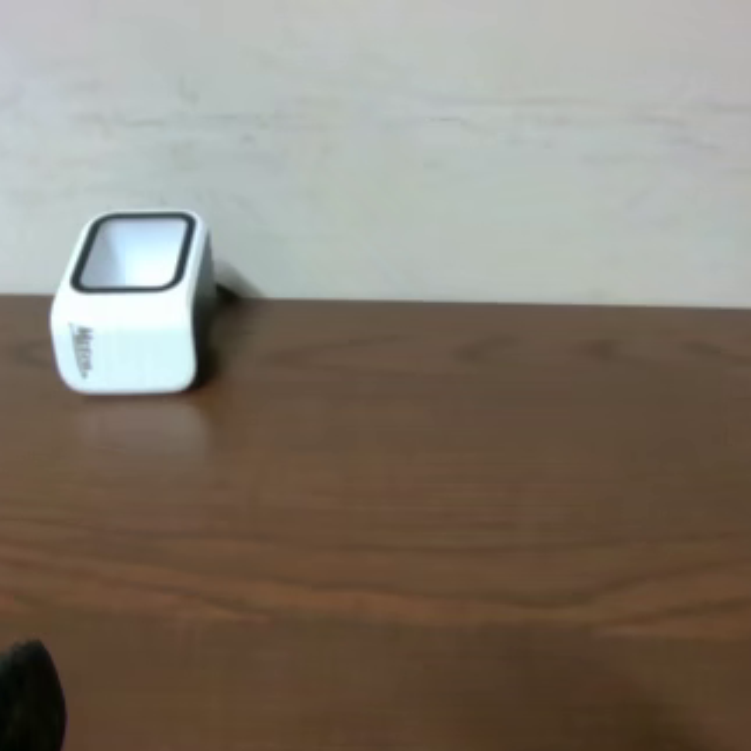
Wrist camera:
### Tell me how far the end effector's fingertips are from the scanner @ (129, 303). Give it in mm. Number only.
410

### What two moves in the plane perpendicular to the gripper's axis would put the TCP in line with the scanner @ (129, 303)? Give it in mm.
175 left; 55 down

